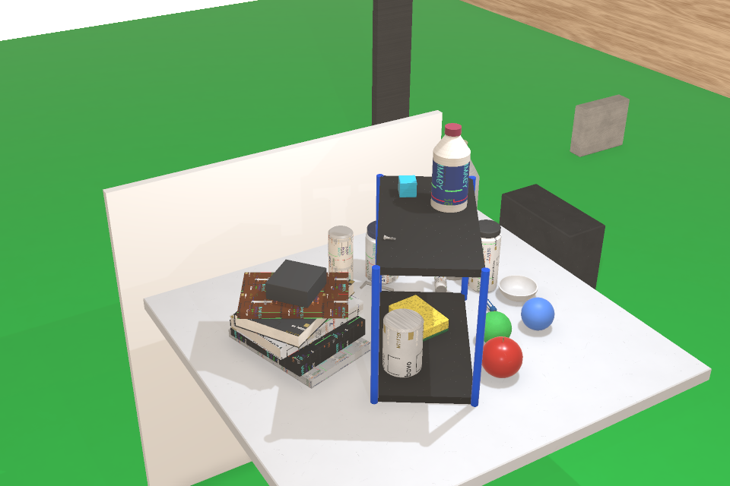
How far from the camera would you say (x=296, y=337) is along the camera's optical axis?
1707mm

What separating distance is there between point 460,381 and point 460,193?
0.347 metres

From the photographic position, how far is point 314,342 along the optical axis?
5.814 ft

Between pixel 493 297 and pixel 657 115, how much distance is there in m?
3.038

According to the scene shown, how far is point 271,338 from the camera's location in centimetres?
173.7

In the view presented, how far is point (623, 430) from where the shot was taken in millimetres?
2700

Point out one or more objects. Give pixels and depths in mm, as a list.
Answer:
- cube [407,186]: 1768 mm
- can [341,250]: 1973 mm

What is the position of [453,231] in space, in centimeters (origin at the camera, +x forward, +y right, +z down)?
(166.9, 15.7, -2.0)

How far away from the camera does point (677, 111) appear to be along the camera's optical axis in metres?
4.746

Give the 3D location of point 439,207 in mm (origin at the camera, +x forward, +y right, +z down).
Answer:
(1733, 136, -65)

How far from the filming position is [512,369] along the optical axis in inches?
68.39

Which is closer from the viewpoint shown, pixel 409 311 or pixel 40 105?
pixel 409 311

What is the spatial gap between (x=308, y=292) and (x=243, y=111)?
10.200 feet

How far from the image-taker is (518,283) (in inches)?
80.01

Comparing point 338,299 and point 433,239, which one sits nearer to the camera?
point 433,239

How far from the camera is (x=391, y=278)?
6.695 feet

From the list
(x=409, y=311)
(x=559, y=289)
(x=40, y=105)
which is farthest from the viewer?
(x=40, y=105)

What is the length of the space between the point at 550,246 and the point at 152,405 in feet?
4.858
